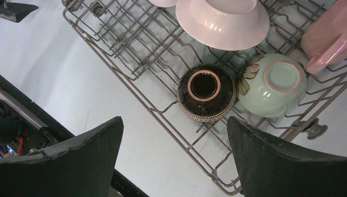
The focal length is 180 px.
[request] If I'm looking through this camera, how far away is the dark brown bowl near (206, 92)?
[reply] 29.1 cm
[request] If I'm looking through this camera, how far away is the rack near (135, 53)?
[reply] 40.2 cm
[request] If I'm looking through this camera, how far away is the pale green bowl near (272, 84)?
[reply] 27.1 cm
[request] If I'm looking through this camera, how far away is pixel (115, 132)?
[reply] 13.3 cm
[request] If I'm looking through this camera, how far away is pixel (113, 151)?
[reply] 12.7 cm
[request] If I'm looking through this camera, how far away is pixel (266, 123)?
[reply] 32.8 cm
